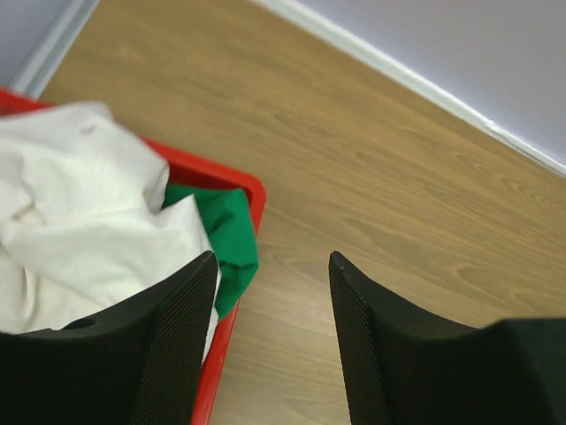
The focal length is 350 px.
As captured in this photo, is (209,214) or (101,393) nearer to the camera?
(101,393)

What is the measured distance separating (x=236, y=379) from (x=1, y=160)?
283 mm

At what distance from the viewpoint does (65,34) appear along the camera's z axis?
1.258ft

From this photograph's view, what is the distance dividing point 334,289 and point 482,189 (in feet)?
1.583

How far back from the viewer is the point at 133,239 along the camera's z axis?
0.216m

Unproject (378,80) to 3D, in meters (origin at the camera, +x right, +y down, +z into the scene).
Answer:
(0.135, -0.198, 0.501)

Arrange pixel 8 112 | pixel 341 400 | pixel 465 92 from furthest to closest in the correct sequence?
pixel 465 92 > pixel 341 400 > pixel 8 112

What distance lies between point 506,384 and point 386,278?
1.388 feet

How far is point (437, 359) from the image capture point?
0.150 feet

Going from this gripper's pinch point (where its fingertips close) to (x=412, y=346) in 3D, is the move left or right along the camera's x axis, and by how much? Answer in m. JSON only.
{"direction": "right", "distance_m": 0.026}

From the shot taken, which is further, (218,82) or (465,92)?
(465,92)

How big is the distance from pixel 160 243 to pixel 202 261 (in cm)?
9.9

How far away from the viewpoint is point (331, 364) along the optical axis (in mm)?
397

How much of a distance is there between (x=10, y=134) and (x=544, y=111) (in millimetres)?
646

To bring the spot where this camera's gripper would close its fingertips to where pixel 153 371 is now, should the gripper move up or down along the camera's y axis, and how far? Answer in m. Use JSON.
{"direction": "down", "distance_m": 0.018}

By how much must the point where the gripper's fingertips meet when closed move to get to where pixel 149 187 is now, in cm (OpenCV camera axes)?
(-8.7, -3.9, 8.9)

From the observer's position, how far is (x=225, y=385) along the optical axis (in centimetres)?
35.6

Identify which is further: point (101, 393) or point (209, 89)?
point (209, 89)

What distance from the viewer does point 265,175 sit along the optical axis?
1.364ft

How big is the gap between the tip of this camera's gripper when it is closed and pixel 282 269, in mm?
254

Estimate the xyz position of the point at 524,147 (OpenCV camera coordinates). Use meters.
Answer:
(0.401, -0.116, 0.574)

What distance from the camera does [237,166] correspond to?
0.407 meters

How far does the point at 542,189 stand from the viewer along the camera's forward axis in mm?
569

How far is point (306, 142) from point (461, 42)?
0.250m

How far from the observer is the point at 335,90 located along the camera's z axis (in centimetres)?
47.2

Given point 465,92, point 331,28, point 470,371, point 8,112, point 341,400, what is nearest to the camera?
point 470,371

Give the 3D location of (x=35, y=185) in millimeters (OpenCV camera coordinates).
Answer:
(-149, -19, 204)
